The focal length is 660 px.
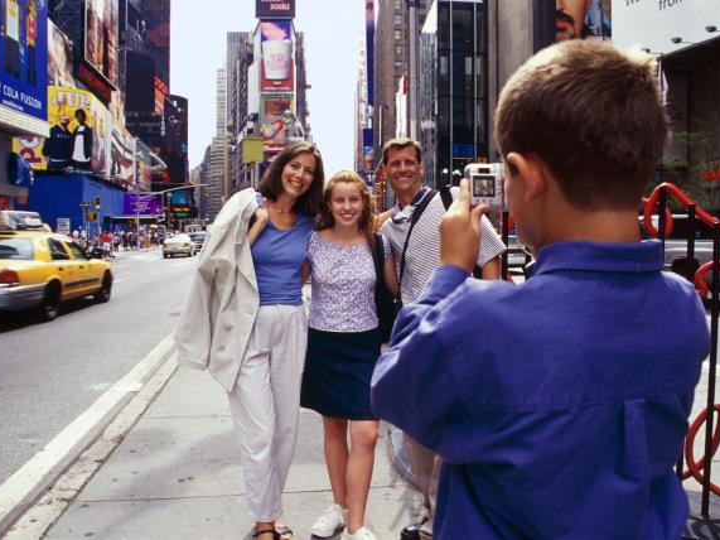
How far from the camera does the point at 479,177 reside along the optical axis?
6.48 feet

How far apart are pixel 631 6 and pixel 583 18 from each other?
51.5 ft

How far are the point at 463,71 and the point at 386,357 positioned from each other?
60.9 meters

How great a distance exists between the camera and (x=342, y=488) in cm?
344

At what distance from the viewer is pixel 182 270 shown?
28158mm

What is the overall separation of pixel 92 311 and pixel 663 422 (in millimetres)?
14278

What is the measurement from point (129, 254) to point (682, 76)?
41.4 meters

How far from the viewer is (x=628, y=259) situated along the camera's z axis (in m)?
1.06

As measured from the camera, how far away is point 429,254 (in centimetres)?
336

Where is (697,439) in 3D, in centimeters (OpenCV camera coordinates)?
(253, 127, 490)

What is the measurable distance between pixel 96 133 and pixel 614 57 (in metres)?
69.2

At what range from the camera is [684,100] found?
1388 inches

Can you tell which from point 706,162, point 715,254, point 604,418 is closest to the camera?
point 604,418

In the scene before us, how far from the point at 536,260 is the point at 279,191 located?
8.12ft

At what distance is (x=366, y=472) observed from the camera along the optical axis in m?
3.21

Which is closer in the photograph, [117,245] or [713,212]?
[713,212]

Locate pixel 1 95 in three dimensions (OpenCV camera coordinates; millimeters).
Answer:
(-17327, -8451, 32258)

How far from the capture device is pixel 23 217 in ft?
70.4

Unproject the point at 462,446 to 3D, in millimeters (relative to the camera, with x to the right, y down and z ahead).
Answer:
(169, 291, 1090)

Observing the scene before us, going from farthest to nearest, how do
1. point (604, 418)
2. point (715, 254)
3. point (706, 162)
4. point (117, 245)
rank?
point (117, 245)
point (706, 162)
point (715, 254)
point (604, 418)

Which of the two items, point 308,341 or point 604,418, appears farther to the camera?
point 308,341

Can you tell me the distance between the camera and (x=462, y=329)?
1040 mm

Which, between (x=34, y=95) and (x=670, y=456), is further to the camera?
(x=34, y=95)
